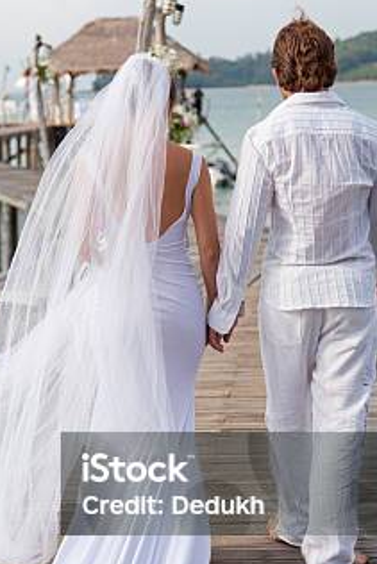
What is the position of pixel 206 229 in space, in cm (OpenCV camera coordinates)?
(6, -18, 549)

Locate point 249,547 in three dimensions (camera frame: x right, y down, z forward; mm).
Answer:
(225, 983, 5946)

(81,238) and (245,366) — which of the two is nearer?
(81,238)

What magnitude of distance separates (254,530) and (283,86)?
1.79 metres

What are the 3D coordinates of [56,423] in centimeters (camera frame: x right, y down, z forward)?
(-46, 49, 554)

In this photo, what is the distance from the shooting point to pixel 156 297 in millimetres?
5499

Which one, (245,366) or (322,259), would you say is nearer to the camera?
(322,259)

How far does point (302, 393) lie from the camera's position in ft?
18.1

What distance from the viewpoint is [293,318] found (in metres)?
5.39

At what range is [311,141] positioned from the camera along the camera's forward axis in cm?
528

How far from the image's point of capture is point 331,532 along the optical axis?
555 cm

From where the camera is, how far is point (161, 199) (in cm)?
551

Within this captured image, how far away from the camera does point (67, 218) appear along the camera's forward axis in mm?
5619

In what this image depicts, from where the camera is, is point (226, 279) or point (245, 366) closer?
point (226, 279)

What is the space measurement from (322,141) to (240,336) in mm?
5405

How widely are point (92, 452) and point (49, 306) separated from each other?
545 mm

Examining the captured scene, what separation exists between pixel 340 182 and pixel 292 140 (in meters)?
0.21

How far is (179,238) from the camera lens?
560cm

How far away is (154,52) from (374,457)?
680 cm

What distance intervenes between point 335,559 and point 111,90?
1800 millimetres

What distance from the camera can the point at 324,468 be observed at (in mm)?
5472
